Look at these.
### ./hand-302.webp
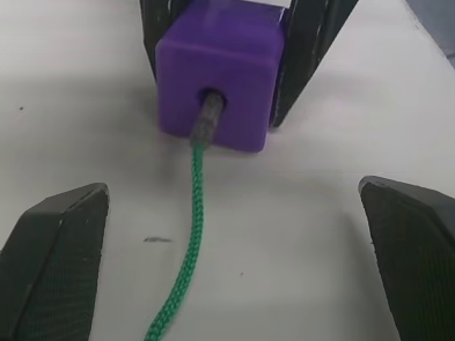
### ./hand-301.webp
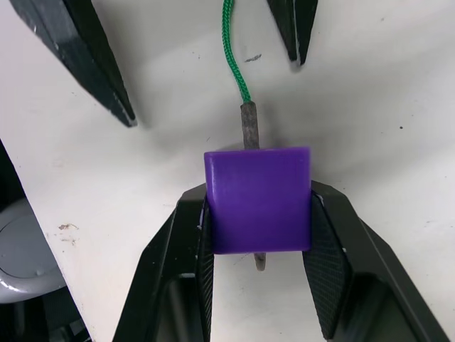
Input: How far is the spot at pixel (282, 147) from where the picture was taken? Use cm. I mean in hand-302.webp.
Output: The depth is 12.7 centimetres.
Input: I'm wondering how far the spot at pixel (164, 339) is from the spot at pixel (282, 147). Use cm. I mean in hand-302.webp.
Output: I get 6.1 centimetres.
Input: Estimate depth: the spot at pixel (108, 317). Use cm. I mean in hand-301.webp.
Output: 10.5 centimetres or so.
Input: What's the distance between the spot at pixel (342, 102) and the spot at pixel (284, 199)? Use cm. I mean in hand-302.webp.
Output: They're about 4.5 centimetres apart.
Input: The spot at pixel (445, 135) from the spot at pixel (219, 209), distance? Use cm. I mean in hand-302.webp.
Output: That's roughly 7.5 centimetres.
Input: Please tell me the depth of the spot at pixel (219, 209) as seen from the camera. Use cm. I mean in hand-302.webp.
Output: 11.0 centimetres or so.
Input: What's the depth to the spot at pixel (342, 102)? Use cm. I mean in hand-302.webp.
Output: Depth: 14.3 centimetres.
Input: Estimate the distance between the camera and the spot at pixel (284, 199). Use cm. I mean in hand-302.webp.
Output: Depth: 11.5 centimetres.
